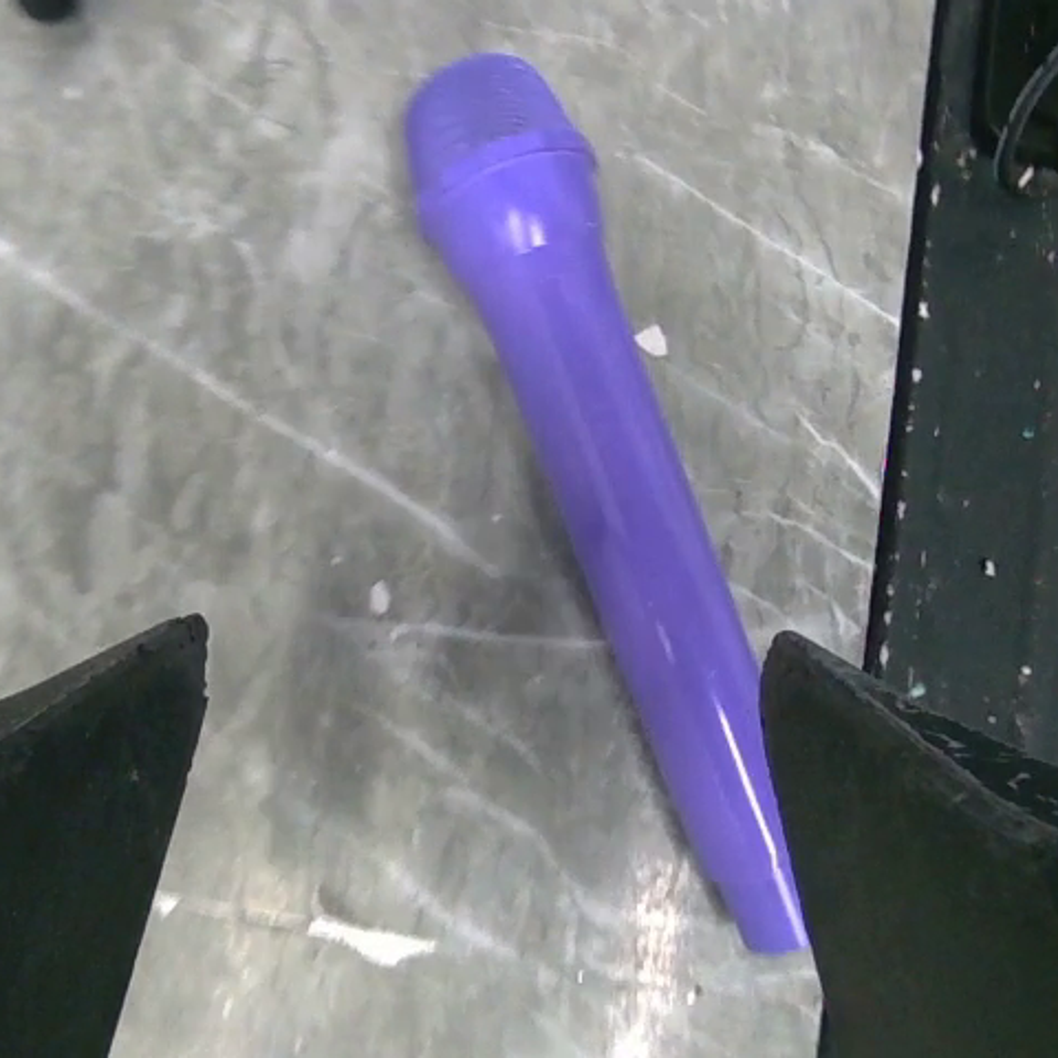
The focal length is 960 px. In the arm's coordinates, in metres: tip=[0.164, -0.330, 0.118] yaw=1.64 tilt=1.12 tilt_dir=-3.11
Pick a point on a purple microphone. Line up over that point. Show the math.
Purple microphone: pixel (607, 474)
Going straight down, the gripper lands at: (470, 691)
Offset right in the picture ≈ 0.032 m
Offset up in the picture ≈ 0.050 m
Picture right, in the arm's axes = (cos(yaw), sin(yaw)) = (cos(1.64), sin(1.64)) = (-0.069, 0.998)
Picture up, in the arm's axes = (-sin(yaw), cos(yaw)) = (-0.998, -0.069)
Move = offset right × picture right + offset up × picture up = 0.032 × (-0.069, 0.998) + 0.050 × (-0.998, -0.069) = (-0.052, 0.028) m
Target = tip + move = (0.164, -0.330) + (-0.052, 0.028) = (0.112, -0.302) m
Length of the move = √((-0.052)² + 0.028²) = 0.059 m
Already lined up (within 0.02 m)? 0.059 ≥ 0.02, so no
